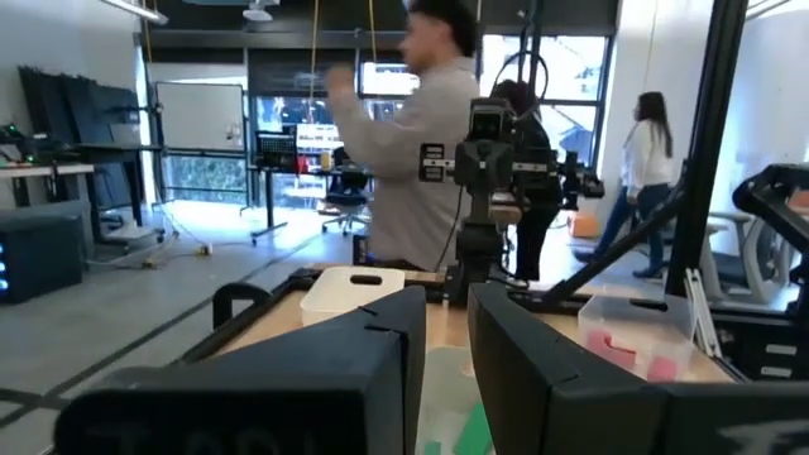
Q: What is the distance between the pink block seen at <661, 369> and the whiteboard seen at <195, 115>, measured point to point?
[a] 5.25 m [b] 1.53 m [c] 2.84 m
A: [a]
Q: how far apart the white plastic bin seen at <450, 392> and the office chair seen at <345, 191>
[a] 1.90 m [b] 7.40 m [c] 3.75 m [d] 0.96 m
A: [c]
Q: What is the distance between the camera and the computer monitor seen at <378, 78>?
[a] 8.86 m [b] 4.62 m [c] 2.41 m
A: [b]
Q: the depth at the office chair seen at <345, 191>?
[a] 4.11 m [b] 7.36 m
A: [a]
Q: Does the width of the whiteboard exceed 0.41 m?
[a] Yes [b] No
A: [a]
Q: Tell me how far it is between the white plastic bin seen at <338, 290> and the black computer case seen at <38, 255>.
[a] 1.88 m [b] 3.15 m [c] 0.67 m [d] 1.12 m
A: [b]
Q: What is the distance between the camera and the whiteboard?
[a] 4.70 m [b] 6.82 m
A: [a]
